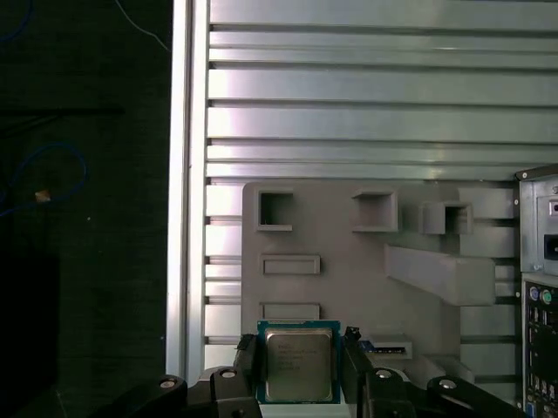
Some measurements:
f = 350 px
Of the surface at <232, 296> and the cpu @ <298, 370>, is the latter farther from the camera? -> no
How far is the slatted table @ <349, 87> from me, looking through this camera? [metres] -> 0.356
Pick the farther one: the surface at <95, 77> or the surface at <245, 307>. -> surface at <95, 77>
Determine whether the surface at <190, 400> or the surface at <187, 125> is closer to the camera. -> surface at <190, 400>
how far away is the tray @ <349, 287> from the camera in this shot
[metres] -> 0.341
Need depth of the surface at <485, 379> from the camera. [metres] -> 0.349
